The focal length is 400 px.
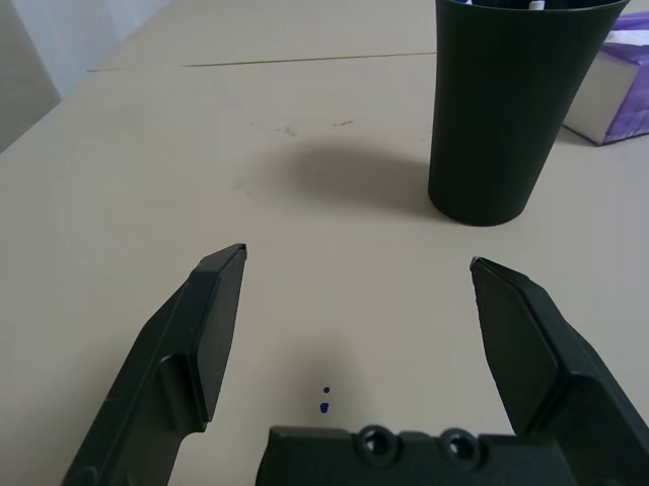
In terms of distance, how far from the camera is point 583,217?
0.779ft

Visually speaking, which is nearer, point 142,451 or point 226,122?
point 142,451

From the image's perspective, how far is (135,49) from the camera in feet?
1.76

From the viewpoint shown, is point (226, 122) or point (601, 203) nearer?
point (601, 203)

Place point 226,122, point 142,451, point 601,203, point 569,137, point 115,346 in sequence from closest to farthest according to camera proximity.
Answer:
point 142,451, point 115,346, point 601,203, point 569,137, point 226,122

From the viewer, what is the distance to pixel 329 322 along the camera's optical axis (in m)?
0.20

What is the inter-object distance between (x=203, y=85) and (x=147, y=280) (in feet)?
0.90

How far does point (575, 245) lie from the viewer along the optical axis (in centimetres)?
22.1

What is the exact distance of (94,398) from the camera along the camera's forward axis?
178mm

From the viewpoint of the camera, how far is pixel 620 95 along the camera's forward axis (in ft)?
0.91

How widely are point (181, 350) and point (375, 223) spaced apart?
0.18 m

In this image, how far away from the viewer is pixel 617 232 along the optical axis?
0.741ft

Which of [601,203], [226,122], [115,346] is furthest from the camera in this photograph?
[226,122]

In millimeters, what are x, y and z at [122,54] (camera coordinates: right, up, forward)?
(-266, 254, 525)

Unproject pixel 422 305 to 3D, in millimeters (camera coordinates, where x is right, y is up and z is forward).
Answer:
(49, -30, 201)

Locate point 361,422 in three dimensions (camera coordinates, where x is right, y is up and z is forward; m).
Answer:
(0.015, -0.071, 0.162)

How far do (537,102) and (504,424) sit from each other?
0.14 meters

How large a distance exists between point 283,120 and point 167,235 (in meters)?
0.16

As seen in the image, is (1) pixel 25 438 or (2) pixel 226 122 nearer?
(1) pixel 25 438

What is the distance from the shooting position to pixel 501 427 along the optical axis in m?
0.16

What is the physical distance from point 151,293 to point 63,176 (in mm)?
167

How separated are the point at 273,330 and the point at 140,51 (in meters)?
0.50

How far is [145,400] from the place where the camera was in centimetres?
7.0
